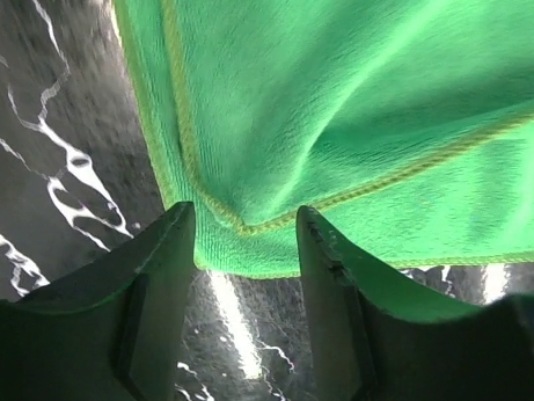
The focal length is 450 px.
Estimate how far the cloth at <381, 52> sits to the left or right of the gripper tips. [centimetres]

Roughly 4.6 cm to the right.

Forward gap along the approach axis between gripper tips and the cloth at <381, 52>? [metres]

Approx. 0.046 m.

